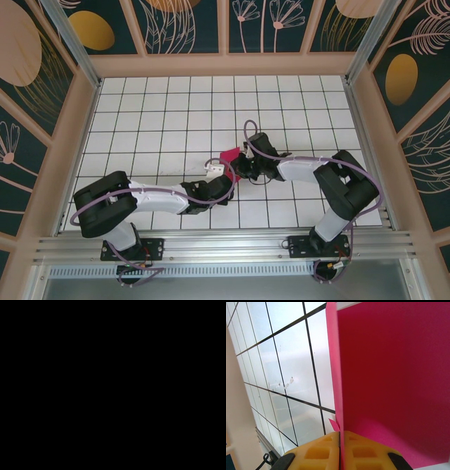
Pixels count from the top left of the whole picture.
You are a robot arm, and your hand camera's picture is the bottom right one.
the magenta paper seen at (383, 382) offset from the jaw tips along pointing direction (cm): 1.5
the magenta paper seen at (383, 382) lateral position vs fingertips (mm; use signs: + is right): 28
